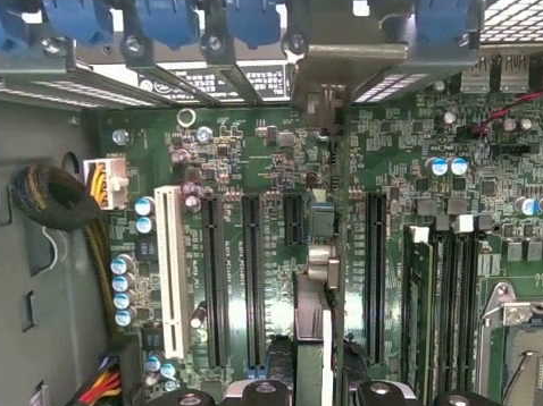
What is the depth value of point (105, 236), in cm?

about 22.7 cm

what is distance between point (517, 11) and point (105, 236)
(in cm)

about 19.9 cm

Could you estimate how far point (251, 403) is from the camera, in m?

about 0.099 m

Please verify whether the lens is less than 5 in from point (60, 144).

nope

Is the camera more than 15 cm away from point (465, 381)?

yep

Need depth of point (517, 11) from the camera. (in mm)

about 135 mm

